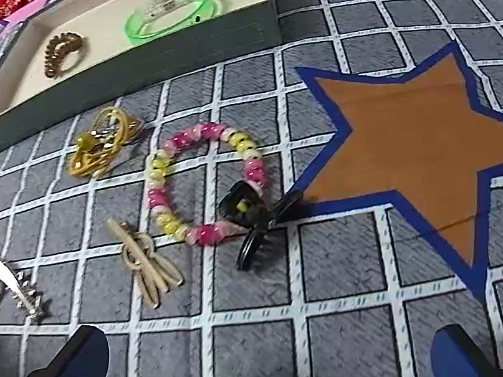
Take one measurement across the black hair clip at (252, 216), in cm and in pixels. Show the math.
Real span ≈ 2.5 cm
Endpoints: (224, 196), (270, 230)
Span in the image = √((270 − 224)² + (230 − 196)²) = 57 px
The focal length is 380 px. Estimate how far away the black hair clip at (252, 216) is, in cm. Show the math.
Distance from the camera = focal length × real span / span in the image = 380 × 2.5 / 57 = 16.7 cm
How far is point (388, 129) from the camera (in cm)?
18.3
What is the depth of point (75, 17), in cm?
36.9
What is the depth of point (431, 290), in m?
0.142
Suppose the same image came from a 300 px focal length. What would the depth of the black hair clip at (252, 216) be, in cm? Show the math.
Distance from the camera = focal length × real span / span in the image = 300 × 2.5 / 57 = 13.2 cm
